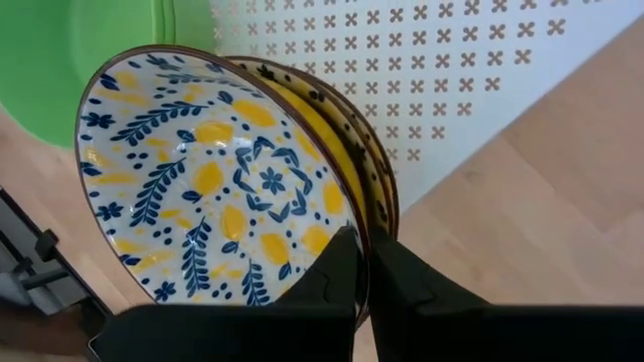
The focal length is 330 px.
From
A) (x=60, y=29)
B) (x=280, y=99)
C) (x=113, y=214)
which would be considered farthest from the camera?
(x=60, y=29)

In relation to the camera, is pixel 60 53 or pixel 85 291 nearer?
pixel 60 53

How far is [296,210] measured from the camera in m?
0.142

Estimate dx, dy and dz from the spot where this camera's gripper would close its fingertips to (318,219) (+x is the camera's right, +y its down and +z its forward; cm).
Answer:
(-1.3, -0.3, 2.7)

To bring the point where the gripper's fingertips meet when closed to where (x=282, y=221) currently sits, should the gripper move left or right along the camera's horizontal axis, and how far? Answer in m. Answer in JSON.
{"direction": "left", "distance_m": 0.030}

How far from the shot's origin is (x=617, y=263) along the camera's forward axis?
28.4cm

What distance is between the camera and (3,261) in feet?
1.873

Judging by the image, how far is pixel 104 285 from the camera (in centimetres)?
50.4

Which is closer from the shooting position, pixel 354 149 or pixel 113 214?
pixel 354 149

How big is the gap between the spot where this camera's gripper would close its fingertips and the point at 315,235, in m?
0.033

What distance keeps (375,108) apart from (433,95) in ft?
0.095

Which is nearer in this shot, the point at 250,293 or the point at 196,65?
the point at 196,65

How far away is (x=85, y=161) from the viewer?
0.134 meters

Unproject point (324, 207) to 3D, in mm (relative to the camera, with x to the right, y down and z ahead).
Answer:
(0, 10, 133)

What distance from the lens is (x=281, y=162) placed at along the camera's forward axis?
0.138 meters

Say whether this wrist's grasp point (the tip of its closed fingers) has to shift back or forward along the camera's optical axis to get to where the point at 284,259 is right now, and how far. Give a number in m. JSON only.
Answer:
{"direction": "forward", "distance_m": 0.037}

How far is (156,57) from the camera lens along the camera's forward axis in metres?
0.106

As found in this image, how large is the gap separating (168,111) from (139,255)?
0.066 meters

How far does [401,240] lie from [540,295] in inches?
5.42

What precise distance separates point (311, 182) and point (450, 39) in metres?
0.095

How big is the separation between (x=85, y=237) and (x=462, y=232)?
0.535 metres

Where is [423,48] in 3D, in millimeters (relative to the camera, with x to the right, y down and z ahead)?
(47, -64, 156)

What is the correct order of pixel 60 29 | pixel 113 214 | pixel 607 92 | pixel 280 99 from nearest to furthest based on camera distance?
pixel 280 99 → pixel 113 214 → pixel 60 29 → pixel 607 92

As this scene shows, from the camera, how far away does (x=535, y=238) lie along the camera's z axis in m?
0.296

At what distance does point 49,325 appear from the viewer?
68.7 cm

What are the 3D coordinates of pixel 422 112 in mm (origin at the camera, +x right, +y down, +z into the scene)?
(49, -35, 163)

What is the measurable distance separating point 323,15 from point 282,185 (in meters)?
0.093
